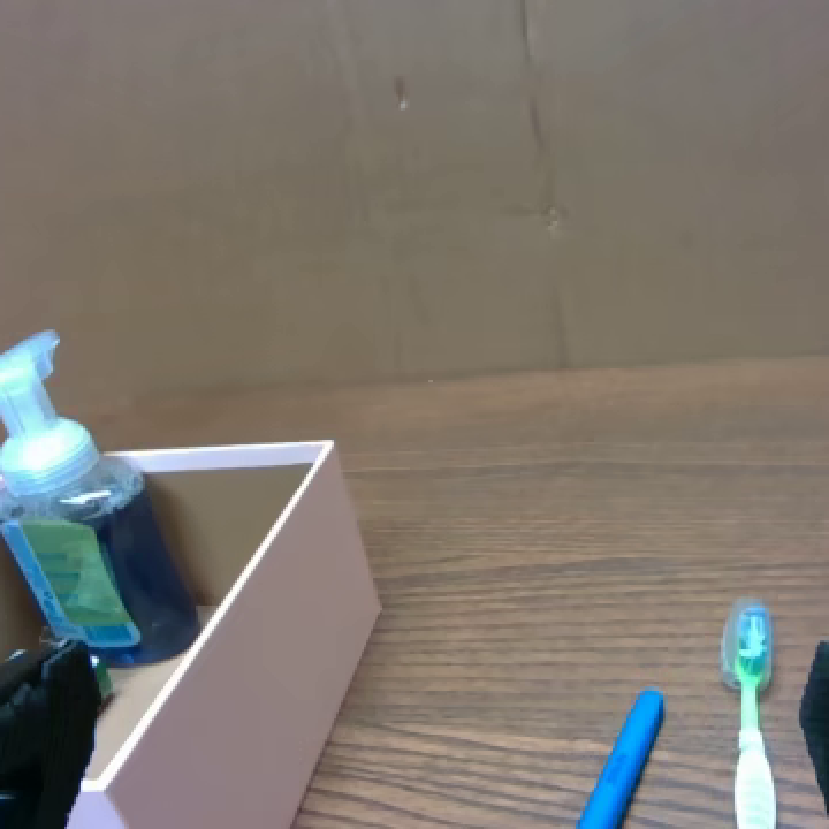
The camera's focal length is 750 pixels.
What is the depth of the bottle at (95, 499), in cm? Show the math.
Actual size ≈ 7.3 cm
Endpoints: (9, 545), (142, 475)
Size in pixels = √((142 - 9)² + (545 - 475)²) = 150 px
Distance = focal length × actual size / size in pixels = 750 × 7.3 / 150 = 36.5 cm
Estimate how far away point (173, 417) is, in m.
0.696
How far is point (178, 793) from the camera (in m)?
0.223
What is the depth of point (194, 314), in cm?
69.9
